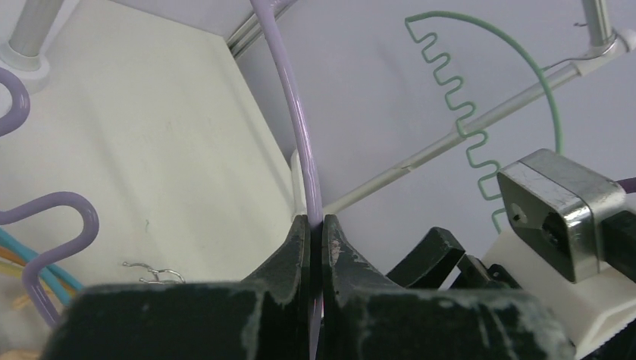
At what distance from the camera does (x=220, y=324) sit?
0.031 metres

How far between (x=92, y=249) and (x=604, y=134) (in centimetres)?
75.3

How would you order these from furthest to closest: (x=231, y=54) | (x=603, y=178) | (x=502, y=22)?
(x=231, y=54) → (x=502, y=22) → (x=603, y=178)

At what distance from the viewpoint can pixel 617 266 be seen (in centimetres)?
11.4

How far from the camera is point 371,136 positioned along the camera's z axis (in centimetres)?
69.8

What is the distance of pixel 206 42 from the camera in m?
0.715

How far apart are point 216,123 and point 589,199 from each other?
0.592m

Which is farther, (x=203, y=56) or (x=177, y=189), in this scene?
(x=203, y=56)

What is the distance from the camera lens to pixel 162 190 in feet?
1.516

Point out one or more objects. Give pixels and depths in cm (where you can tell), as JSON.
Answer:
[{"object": "silver block", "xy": [560, 202], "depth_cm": 11.4}, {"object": "lilac wavy plastic hanger", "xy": [298, 112]}, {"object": "pale green notched hanger", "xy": [530, 61]}]

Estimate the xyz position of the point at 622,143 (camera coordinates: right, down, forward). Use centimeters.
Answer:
(49.3, -5.9, 51.8)

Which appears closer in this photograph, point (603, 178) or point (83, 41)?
point (603, 178)

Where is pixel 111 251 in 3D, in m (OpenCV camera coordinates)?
(-0.236, 0.081, 0.373)

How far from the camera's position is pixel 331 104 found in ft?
2.393

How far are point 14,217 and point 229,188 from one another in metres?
0.288

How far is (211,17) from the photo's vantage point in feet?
2.312

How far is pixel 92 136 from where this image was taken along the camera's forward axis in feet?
1.375

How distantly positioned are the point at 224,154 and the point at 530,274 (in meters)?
0.529
